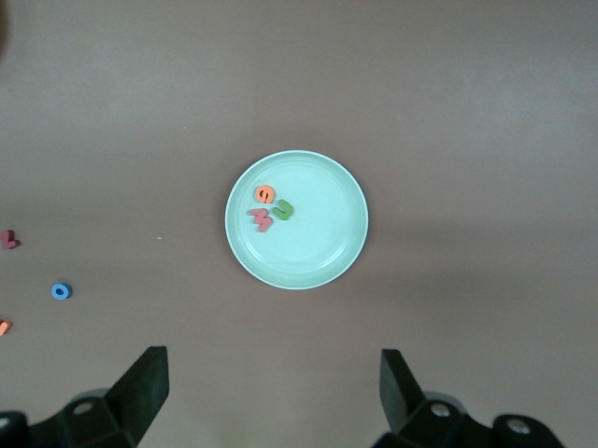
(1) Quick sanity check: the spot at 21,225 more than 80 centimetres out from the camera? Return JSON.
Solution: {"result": false}
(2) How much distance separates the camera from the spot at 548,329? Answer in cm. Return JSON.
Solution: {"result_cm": 57.7}
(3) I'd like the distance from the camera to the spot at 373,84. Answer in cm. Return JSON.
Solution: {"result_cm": 48.9}
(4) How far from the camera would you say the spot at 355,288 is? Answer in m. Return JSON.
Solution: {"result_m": 0.554}
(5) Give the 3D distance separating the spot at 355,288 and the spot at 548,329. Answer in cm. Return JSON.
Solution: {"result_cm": 32.4}
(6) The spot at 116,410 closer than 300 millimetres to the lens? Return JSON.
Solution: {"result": true}
